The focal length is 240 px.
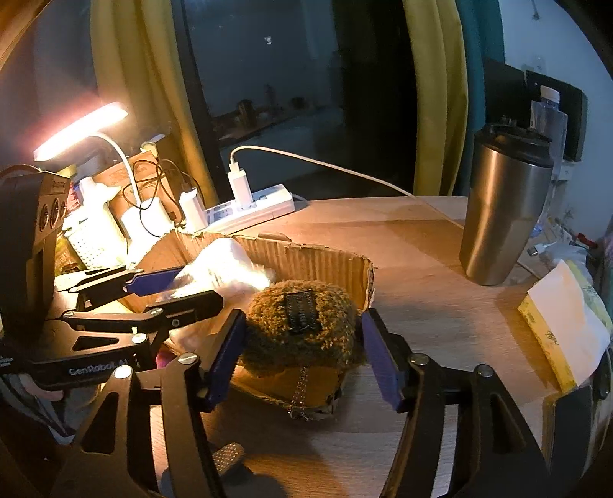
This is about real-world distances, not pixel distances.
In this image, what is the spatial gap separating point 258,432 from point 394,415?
0.363 ft

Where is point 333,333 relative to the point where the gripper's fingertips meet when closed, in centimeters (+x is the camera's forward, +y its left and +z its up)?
(-1.8, -1.4, -0.4)

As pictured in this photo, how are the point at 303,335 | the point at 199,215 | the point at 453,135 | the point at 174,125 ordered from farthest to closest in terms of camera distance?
1. the point at 453,135
2. the point at 174,125
3. the point at 199,215
4. the point at 303,335

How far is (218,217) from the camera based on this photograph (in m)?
0.370

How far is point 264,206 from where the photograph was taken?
377mm

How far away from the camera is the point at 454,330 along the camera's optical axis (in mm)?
184

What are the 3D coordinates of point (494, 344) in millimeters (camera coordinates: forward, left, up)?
(157, -183, -90)

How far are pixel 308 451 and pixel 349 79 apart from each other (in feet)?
2.896

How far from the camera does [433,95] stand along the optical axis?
0.526m

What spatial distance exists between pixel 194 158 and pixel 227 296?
407 millimetres

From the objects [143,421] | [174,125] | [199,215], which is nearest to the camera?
[143,421]

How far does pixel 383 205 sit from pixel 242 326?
323 mm

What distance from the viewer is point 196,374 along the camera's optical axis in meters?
0.068

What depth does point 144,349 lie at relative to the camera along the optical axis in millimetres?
84

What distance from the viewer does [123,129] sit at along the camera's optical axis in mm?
369

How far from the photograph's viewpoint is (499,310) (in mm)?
181

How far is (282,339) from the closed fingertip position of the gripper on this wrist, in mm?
21

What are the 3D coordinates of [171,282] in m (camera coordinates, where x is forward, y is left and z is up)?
(0.171, 0.108, -0.026)

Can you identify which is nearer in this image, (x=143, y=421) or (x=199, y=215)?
(x=143, y=421)

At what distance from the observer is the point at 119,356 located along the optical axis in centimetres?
7.4

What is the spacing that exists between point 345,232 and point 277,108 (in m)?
0.564

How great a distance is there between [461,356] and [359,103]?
792 mm

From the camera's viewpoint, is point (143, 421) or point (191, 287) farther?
point (191, 287)

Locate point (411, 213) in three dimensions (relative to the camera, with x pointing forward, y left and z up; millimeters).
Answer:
(335, -168, 57)

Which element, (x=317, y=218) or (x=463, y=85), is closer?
(x=317, y=218)

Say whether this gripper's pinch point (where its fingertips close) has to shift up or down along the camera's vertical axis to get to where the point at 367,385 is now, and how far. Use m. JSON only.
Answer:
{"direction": "down", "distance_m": 0.076}

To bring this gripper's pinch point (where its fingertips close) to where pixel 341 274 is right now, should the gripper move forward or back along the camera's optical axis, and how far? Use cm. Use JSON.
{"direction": "forward", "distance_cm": 7.6}
